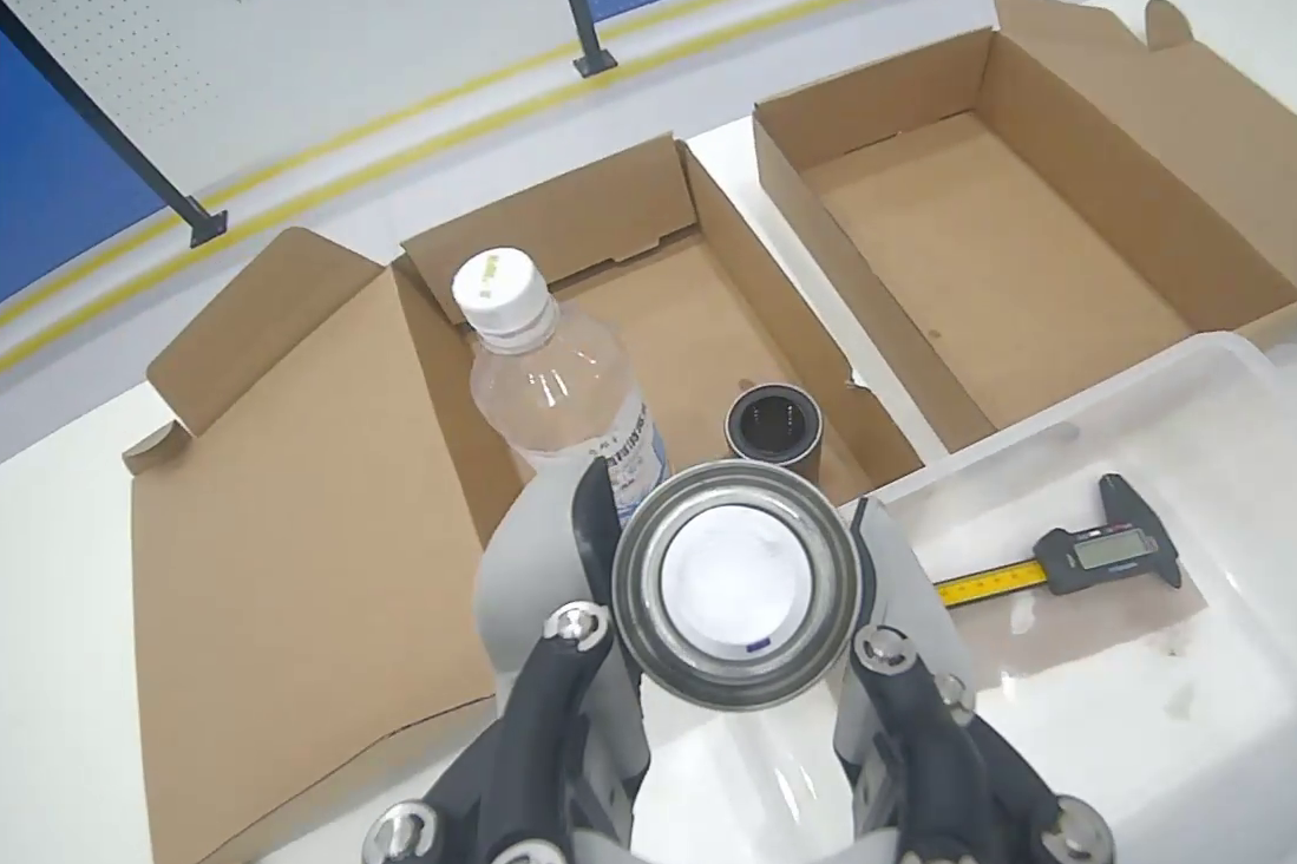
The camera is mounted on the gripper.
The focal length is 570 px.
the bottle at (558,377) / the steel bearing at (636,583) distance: 14.1 cm
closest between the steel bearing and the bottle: the steel bearing
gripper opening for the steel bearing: 4.7 cm
